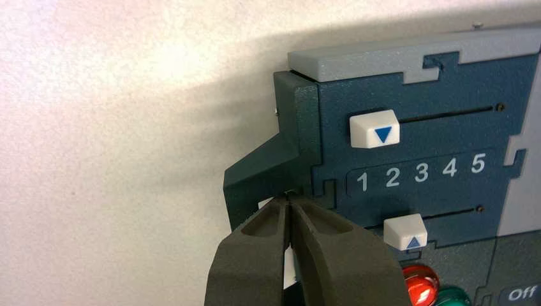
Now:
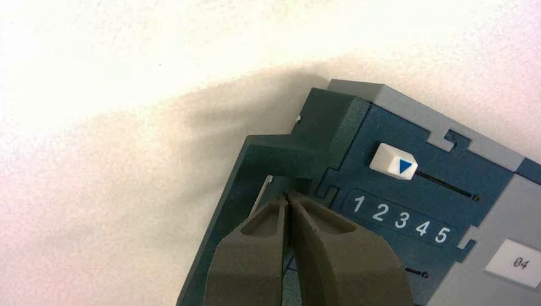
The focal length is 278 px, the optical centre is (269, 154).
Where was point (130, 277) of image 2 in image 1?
[171, 149]
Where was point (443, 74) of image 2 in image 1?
out of view
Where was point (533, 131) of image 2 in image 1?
out of view
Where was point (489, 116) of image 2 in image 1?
out of view
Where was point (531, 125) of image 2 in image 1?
out of view
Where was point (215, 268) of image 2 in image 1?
on the gripper
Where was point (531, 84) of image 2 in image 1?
out of view
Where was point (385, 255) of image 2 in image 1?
on the gripper
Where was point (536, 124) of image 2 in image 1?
out of view
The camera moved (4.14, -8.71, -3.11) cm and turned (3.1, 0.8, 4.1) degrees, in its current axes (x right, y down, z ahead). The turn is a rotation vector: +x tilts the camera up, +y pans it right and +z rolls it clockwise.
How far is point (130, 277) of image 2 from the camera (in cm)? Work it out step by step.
Same point in image 1: (171, 149)
Lens distortion: small
Without the rotation = (171, 149) rotated by (-3.1, -0.8, -4.1) degrees = (167, 171)
Parallax in y = 171 − 277 = -106 px
Pixels from centre = 171 − 154 = 17 px
Depth = (focal length × move down − pixels from centre × move ahead) / parallax = (278 × (-8.71) − 17 × (-3.11)) / (-106) = (-2421.38 − (-52.87)) / (-106) = -2368.51 / (-106) = 22.3 cm
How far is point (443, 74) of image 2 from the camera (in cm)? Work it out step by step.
Same point in image 1: out of view, so can't triangulate
Depth by eye ≈ 21.4 cm
